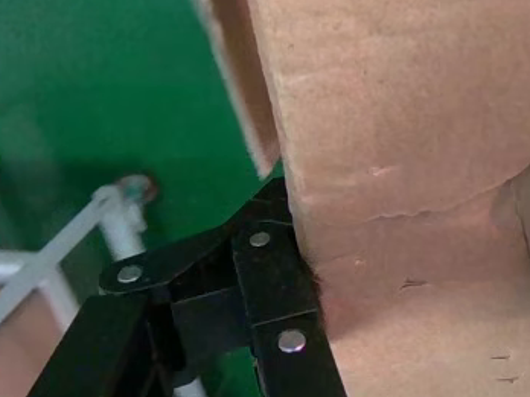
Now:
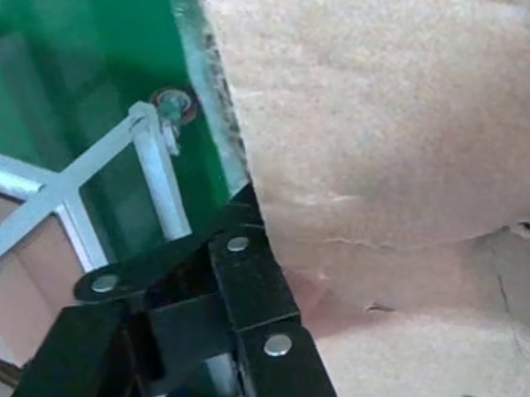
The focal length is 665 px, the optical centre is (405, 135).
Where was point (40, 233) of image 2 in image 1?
[26, 307]
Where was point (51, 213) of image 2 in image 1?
[34, 289]
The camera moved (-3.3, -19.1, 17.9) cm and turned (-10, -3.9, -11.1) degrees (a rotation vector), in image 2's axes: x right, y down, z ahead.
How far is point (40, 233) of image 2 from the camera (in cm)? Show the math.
Match in image 1: (26, 307)
Lens distortion: small
With the camera's turn undone = (26, 307) rotated by (10, 3.9, 11.1) degrees = (77, 117)
Disparity in y = 117 - 233 = -116 px
Pixels from centre = 117 - 135 = -18 px
Depth = (focal length * move down - pixels from centre * move ahead) / disparity = (665 * (-19.1) - (-18) * 17.9) / (-116) = (-12701.5 - (-322.2)) / (-116) = -12379.3 / (-116) = 106.7 cm
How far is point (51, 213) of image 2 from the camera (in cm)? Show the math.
Match in image 1: (34, 289)
Lens distortion: small
With the camera's turn undone = (34, 289) rotated by (10, 3.9, 11.1) degrees = (86, 102)
Disparity in y = 102 - 213 = -111 px
Pixels from centre = 102 - 135 = -33 px
Depth = (focal length * move down - pixels from centre * move ahead) / disparity = (665 * (-19.1) - (-33) * 17.9) / (-111) = (-12701.5 - (-590.7)) / (-111) = -12110.8 / (-111) = 109.1 cm
